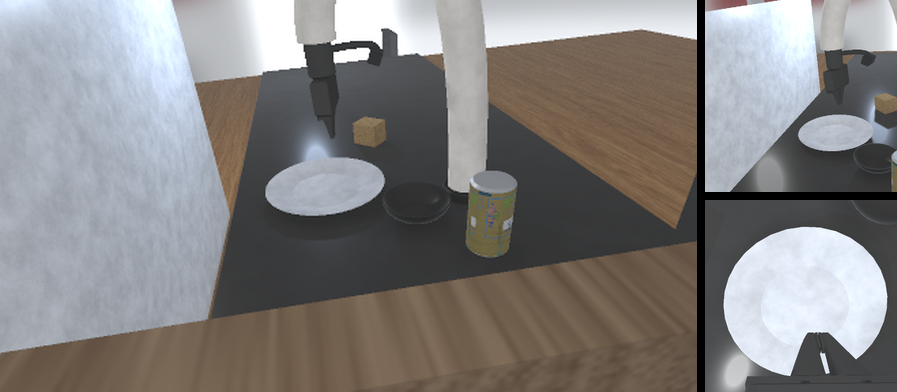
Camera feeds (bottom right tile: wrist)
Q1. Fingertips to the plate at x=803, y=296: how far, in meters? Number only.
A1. 0.117

